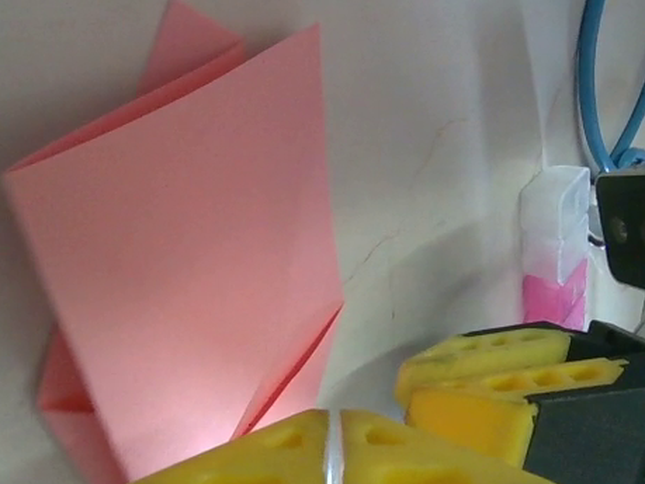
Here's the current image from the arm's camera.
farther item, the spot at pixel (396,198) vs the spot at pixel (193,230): spot at pixel (396,198)
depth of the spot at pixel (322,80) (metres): 0.17
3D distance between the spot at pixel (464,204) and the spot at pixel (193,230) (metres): 0.15
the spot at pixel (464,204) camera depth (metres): 0.25
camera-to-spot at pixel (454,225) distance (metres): 0.25
